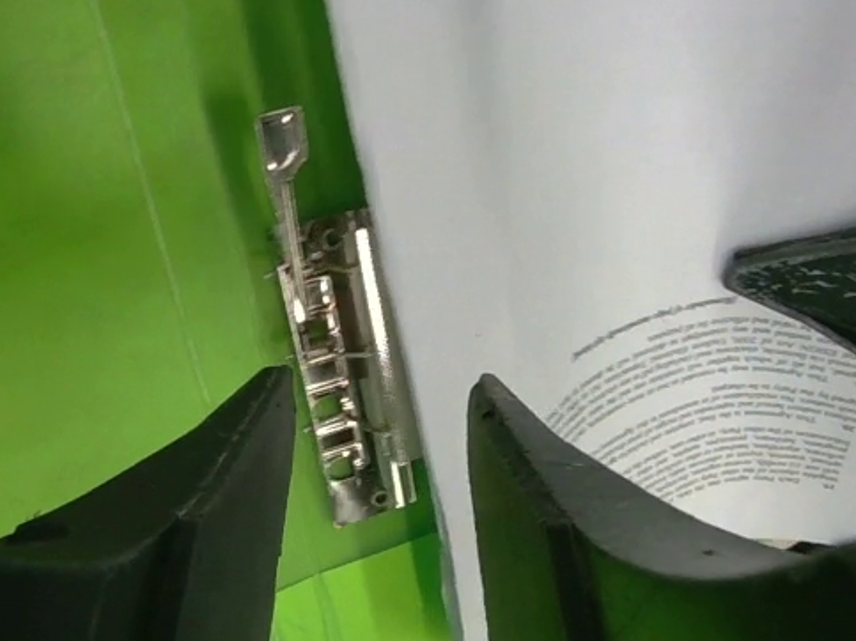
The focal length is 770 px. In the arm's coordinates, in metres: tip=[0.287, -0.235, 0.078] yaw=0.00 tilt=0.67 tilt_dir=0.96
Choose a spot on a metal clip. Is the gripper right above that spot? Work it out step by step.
Metal clip: at (332, 285)
Where the gripper would land: (276, 294)
Gap right in the picture ≈ 0.015 m
Gap up in the picture ≈ 0.002 m
Picture right, in the arm's axes = (cos(yaw), sin(yaw)) = (cos(0.00), sin(0.00)) = (1.000, 0.000)
Picture up, in the arm's axes = (-sin(yaw), cos(yaw)) = (0.000, 1.000)
Move = gap right × picture right + gap up × picture up = 0.015 × (1.000, 0.000) + 0.002 × (0.000, 1.000) = (0.015, 0.002) m
Goal = tip + move = (0.287, -0.235) + (0.015, 0.002) = (0.302, -0.233) m
Distance to move = √(0.015² + 0.002²) = 0.015 m
Lined up (within 0.02 m)? 0.015 < 0.02, so yes
